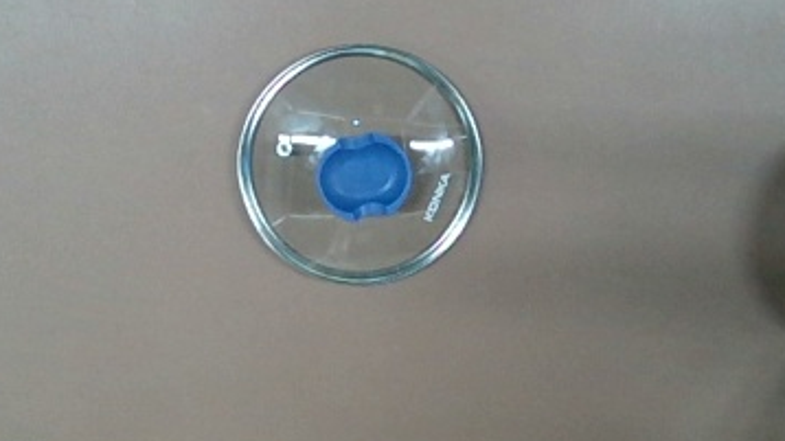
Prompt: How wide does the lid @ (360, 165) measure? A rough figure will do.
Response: ~173mm

